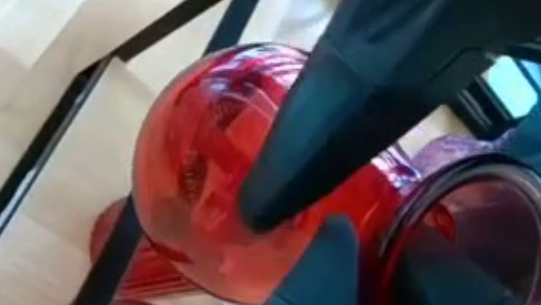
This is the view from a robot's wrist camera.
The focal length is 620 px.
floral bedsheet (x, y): Not in frame.
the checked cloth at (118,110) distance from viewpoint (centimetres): No checked cloth visible.
